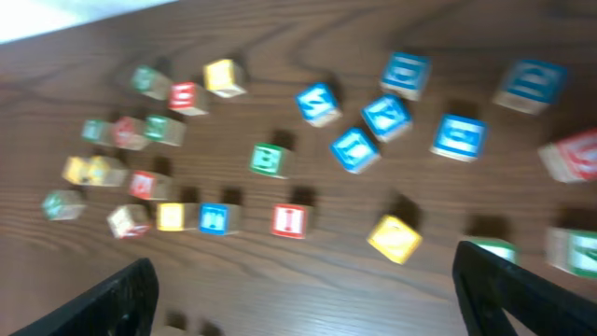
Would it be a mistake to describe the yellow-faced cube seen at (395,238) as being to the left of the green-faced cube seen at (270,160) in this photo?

yes

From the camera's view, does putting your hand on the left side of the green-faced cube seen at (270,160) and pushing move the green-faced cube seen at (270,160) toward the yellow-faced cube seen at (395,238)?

yes

